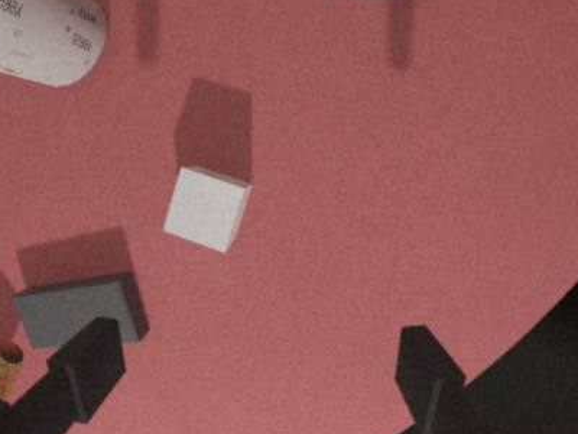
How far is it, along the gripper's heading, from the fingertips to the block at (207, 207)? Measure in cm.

4.6 cm

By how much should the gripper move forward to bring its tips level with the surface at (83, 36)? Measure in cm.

5.0 cm

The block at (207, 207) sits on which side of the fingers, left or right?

Left

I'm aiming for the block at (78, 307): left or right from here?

Left

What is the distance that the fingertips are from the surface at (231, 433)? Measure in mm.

127 mm

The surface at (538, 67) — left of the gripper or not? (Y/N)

N

